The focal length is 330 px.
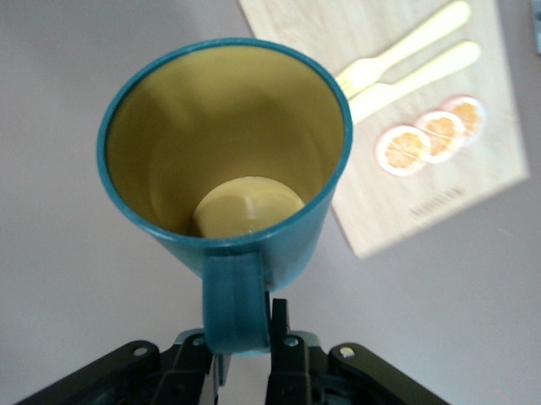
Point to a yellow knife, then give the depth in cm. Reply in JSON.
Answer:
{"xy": [414, 74], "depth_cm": 34.8}

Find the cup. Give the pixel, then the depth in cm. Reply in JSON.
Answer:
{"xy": [224, 164], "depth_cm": 17.4}

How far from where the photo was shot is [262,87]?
0.13m

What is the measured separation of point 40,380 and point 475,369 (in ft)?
2.19

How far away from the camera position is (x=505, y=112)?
386mm

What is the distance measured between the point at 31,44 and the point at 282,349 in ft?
1.21

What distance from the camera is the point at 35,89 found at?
0.32 meters

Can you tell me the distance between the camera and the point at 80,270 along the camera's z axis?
1.299 feet

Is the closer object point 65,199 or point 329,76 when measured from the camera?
point 329,76

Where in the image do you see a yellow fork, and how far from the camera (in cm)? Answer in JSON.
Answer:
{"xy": [404, 44], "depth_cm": 33.8}

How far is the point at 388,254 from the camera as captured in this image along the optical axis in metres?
0.44

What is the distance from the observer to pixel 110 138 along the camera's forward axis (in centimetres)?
10.7

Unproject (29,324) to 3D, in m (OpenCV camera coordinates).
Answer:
(-0.309, 0.150, 0.411)

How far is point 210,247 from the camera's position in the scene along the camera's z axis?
9.1 cm

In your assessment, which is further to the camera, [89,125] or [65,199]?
[65,199]

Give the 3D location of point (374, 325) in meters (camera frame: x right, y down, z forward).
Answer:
(0.150, 0.178, 0.485)

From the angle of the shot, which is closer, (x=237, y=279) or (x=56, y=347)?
(x=237, y=279)

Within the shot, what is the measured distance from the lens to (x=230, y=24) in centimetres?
32.8

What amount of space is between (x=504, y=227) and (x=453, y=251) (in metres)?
0.08

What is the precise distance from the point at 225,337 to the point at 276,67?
93 mm
